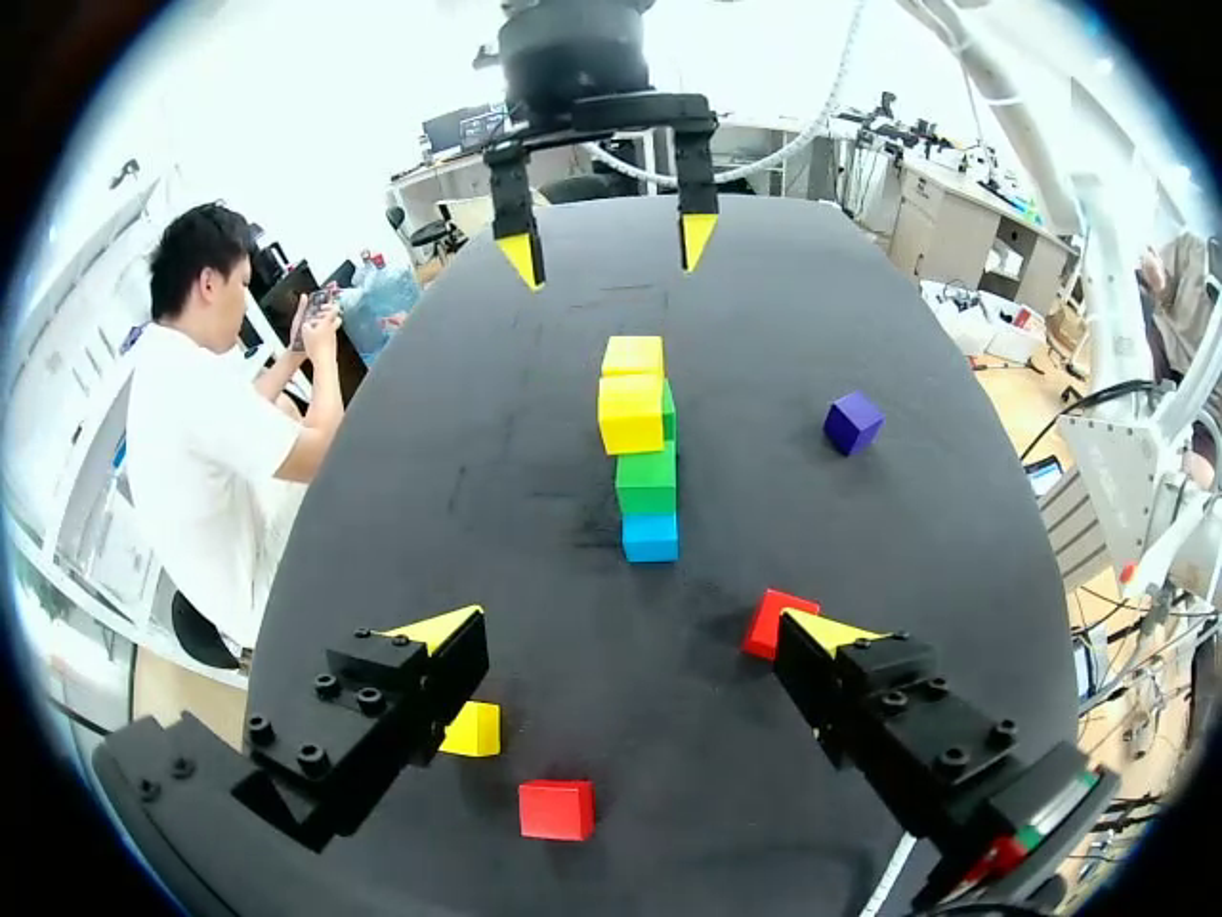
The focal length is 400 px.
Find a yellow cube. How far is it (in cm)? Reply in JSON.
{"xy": [631, 400], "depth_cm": 19.5}
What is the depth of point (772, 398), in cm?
30.6
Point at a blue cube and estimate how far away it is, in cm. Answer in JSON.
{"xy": [652, 535], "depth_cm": 21.6}
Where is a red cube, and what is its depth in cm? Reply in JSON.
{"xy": [554, 807], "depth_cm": 13.7}
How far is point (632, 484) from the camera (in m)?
0.202
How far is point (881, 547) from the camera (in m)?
0.224
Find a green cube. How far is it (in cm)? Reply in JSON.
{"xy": [646, 482], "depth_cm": 20.2}
